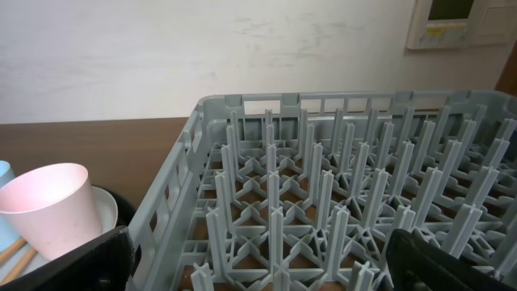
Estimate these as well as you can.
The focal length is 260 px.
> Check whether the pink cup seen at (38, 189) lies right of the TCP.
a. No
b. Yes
a
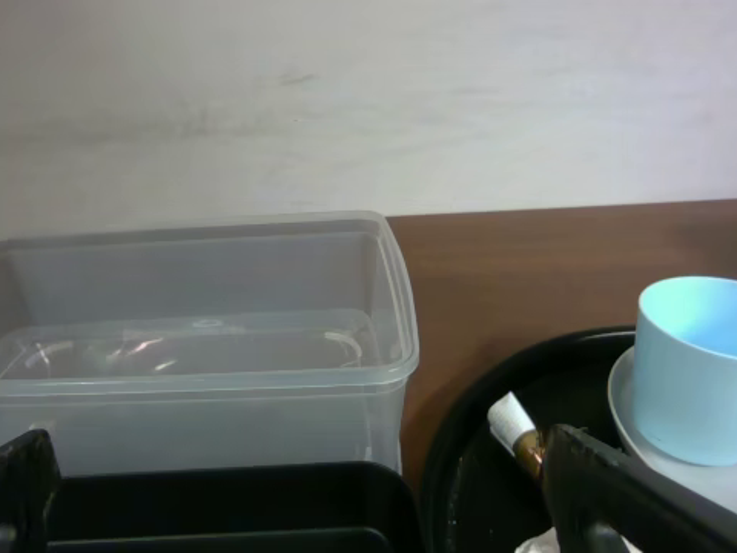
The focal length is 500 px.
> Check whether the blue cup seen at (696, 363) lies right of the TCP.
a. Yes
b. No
a
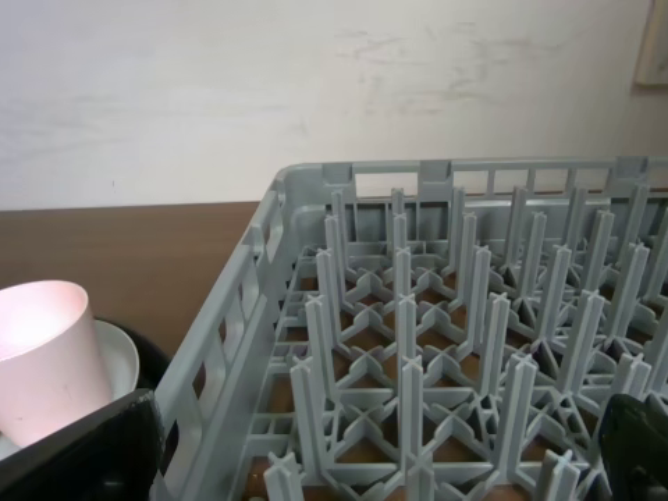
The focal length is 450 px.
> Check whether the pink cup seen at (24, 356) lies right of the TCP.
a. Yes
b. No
b
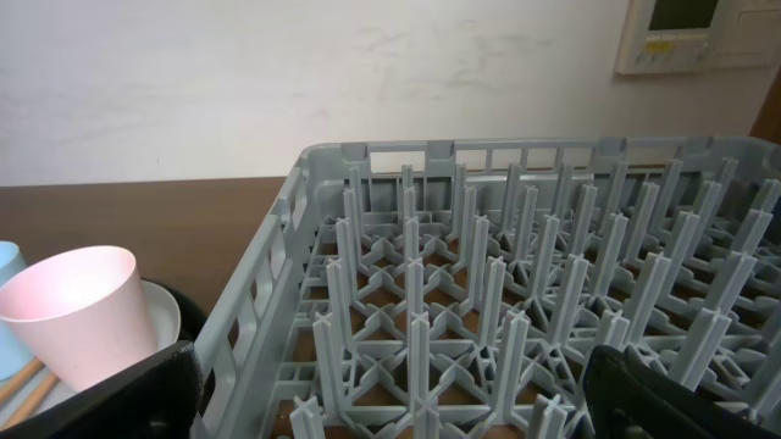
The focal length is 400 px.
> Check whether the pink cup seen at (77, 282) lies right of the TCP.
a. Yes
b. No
b
